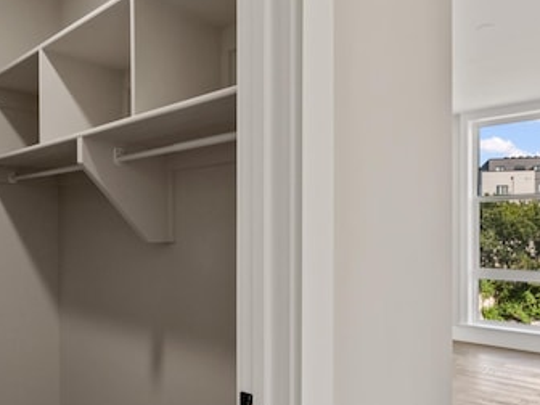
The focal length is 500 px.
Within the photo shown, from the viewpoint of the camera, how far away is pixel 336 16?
0.93m

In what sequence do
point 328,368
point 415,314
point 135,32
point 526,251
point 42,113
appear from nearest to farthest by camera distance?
point 328,368 < point 415,314 < point 135,32 < point 42,113 < point 526,251

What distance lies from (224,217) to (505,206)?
174 inches

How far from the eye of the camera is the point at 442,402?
48.9 inches

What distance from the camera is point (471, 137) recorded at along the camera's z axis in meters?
5.59

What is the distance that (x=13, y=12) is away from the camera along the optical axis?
2615mm

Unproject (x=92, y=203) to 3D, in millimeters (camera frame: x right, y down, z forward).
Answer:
(-857, 9, 2487)

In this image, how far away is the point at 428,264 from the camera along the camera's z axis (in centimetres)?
119

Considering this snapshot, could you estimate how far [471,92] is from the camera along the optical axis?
15.6 feet

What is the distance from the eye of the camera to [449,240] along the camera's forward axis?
1.28m

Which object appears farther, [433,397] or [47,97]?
[47,97]

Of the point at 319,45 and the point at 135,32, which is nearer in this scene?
the point at 319,45

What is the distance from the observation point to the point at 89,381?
2.44m

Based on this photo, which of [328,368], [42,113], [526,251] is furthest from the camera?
[526,251]

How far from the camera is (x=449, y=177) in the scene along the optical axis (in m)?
1.31

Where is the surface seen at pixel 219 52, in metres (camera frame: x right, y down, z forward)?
(-0.18, -0.54, 1.86)

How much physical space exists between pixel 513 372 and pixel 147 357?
135 inches

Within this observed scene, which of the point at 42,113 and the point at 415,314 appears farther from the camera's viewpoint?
the point at 42,113

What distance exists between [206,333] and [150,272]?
0.43 m

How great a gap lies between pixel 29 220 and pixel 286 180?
219 centimetres

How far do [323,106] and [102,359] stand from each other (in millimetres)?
1961

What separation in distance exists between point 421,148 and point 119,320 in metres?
1.63

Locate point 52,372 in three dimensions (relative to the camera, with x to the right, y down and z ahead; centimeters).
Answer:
(-113, 89, 262)
